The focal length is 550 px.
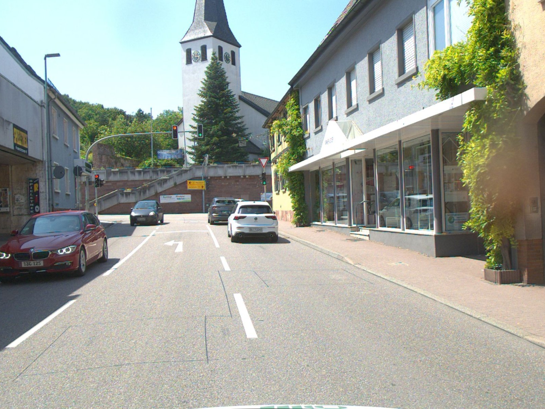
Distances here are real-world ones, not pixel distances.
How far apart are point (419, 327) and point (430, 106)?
25.3 feet

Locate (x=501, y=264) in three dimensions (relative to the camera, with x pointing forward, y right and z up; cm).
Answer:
(983, 410, -102)

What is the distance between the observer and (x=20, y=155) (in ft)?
74.4

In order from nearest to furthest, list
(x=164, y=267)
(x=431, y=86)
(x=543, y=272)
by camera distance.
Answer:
(x=543, y=272) < (x=431, y=86) < (x=164, y=267)

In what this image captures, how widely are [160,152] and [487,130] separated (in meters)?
62.8

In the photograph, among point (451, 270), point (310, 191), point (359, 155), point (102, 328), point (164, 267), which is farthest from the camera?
point (310, 191)

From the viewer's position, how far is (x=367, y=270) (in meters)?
12.1

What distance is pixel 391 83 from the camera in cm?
1550

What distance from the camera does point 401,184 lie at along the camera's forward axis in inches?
610

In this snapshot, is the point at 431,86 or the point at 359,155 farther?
the point at 359,155

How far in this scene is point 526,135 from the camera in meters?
9.29

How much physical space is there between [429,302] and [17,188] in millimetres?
22574

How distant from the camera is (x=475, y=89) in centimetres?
937

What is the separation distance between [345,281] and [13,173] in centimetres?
2042

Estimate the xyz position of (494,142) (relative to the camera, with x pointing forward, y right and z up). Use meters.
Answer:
(9.30, 3.76, 1.00)

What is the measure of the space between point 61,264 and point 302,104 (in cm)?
1666

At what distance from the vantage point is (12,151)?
21.6 meters

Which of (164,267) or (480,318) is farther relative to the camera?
(164,267)

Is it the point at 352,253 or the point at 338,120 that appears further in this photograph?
the point at 338,120

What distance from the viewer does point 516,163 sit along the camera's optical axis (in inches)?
371

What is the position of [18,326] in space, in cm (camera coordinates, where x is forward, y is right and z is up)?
(746, -343, -157)

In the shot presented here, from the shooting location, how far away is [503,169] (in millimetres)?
9403

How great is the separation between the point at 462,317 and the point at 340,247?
29.7 feet
